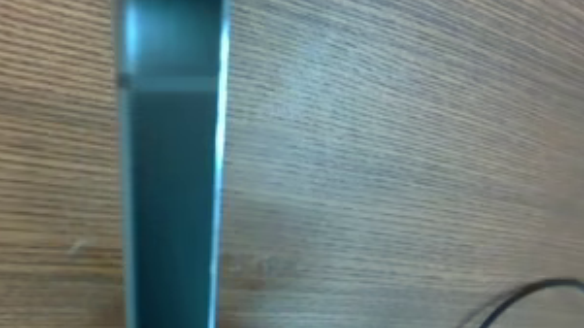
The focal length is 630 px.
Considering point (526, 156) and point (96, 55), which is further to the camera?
point (526, 156)

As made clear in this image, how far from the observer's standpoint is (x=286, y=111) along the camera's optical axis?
23.1 cm

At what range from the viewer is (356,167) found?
0.263 meters

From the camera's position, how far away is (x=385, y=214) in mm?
285

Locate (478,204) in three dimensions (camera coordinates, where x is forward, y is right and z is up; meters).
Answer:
(0.320, 0.086, -0.020)

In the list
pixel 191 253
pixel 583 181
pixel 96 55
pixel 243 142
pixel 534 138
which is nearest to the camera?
pixel 191 253

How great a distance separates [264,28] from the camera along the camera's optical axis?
212 mm

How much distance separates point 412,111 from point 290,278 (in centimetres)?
8.4

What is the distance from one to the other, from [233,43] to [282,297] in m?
0.116

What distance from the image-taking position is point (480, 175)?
1.018 ft

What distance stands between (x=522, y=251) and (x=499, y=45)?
130 millimetres

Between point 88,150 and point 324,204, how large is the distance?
4.15 inches

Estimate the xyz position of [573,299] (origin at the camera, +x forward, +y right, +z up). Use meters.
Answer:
(0.420, 0.171, -0.086)

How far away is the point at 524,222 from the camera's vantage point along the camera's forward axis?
34.9cm

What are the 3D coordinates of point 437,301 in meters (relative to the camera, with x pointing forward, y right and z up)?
(0.337, 0.073, -0.072)

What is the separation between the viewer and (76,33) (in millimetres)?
176

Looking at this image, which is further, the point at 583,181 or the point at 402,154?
the point at 583,181

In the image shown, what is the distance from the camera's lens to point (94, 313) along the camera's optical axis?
0.712 feet

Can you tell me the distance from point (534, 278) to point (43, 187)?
0.961ft

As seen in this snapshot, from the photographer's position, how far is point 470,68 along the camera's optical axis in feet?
0.906

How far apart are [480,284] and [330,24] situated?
0.188 metres

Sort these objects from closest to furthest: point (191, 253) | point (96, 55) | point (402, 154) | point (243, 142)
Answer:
point (191, 253) → point (96, 55) → point (243, 142) → point (402, 154)

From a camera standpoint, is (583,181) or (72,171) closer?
(72,171)
